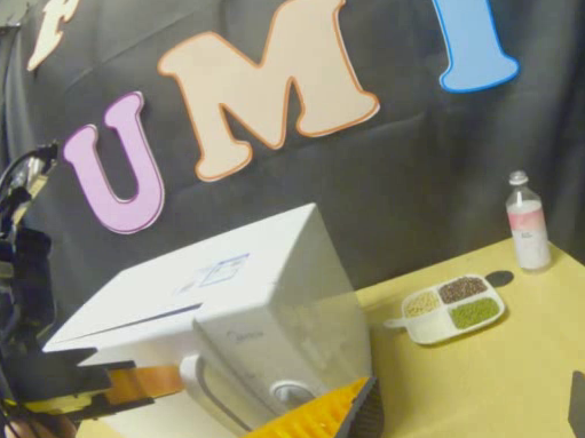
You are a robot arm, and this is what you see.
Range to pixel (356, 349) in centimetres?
44.2 cm.
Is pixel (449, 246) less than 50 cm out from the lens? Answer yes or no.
No.
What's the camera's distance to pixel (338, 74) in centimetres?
60.1 cm.
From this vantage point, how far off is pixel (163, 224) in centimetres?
75.7 cm.
